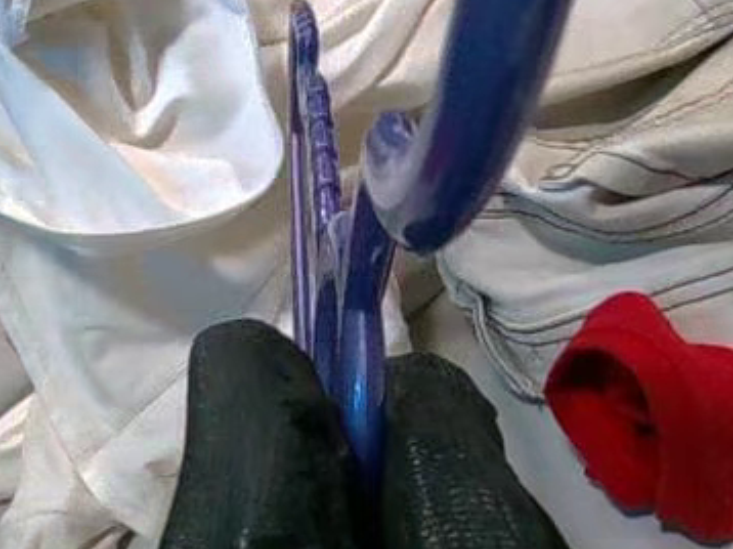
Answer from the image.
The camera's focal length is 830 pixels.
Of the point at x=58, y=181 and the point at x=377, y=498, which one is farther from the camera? point at x=58, y=181
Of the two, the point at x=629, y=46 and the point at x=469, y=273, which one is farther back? point at x=629, y=46
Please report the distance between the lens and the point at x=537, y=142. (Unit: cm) 33.5
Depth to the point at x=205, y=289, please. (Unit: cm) 31.3
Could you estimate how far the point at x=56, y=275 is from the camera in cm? 31.4
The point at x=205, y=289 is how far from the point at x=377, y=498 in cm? 25.0
